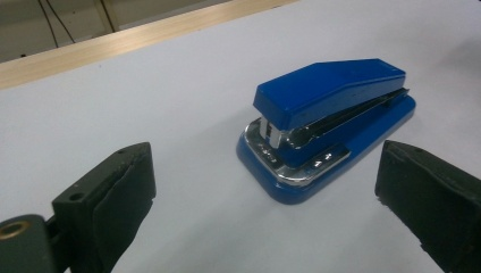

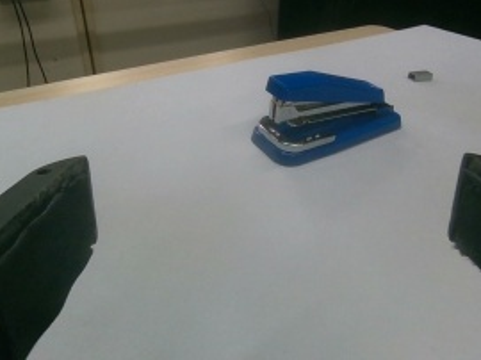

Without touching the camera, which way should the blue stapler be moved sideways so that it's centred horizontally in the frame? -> left
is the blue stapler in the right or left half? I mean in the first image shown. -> right
